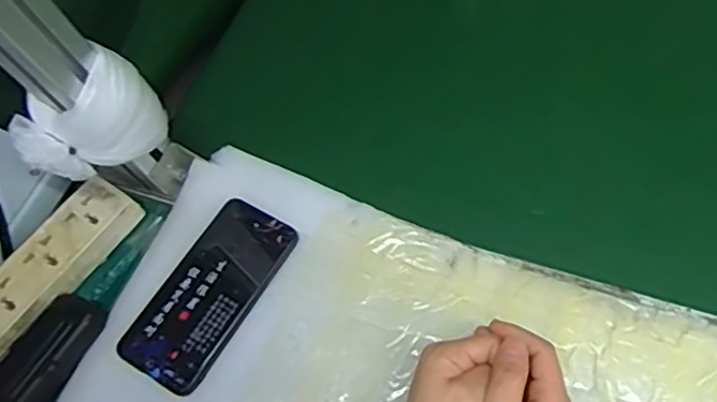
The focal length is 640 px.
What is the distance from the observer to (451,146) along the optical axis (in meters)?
0.802

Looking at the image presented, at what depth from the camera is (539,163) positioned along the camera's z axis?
0.797 m

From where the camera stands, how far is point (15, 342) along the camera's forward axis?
1.898ft

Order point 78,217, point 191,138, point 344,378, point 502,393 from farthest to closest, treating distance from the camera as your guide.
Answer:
1. point 191,138
2. point 78,217
3. point 344,378
4. point 502,393

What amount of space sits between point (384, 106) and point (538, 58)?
0.200 m

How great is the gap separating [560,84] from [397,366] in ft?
1.429

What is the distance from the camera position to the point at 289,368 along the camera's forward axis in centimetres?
53.4

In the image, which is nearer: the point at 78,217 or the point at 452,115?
the point at 78,217

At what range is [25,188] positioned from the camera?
629 mm

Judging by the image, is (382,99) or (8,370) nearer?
(8,370)

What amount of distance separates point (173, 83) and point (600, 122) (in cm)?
51.2

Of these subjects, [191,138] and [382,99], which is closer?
[191,138]

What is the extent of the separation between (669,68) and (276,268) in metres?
0.521

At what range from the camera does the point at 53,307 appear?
588 millimetres

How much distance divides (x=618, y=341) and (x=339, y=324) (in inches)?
8.87

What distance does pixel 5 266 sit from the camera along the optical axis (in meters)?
0.598

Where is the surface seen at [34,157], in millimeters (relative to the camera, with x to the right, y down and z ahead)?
(-238, -34, 519)

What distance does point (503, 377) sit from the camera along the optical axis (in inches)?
16.19

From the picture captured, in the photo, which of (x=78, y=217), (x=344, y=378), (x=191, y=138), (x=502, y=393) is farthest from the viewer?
(x=191, y=138)

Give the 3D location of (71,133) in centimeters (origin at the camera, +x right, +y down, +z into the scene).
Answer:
(-20.8, -5.1, 50.5)

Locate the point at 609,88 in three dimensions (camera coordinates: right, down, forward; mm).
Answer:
(314, -141, 759)

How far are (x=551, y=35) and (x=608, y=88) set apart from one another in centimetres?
9.8

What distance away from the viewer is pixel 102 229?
59.7 centimetres
